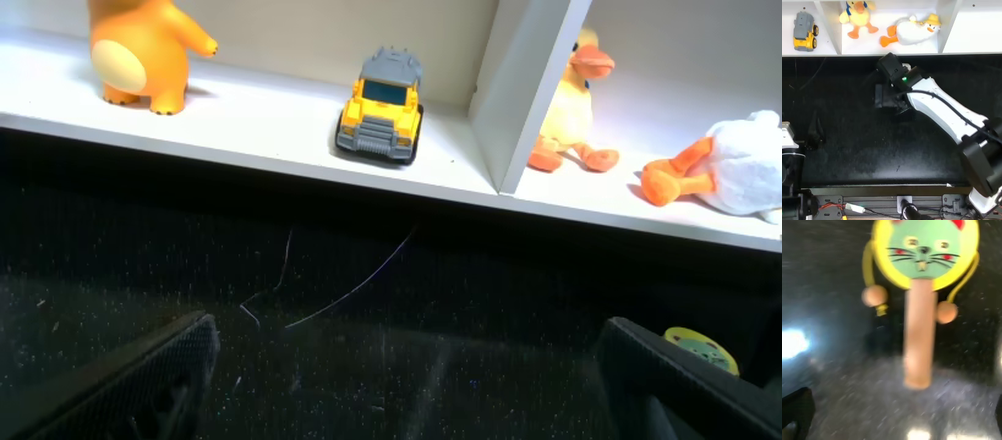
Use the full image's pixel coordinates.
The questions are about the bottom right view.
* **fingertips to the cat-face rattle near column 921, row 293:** 49 millimetres
